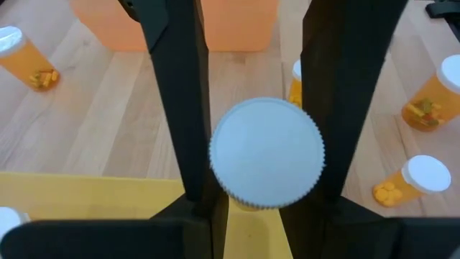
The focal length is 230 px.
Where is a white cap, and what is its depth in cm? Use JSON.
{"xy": [267, 146], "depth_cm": 5.1}
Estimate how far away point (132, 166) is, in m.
0.24
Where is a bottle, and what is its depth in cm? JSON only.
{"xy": [432, 108], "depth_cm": 21.9}
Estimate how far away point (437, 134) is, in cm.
23.9
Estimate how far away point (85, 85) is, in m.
0.30
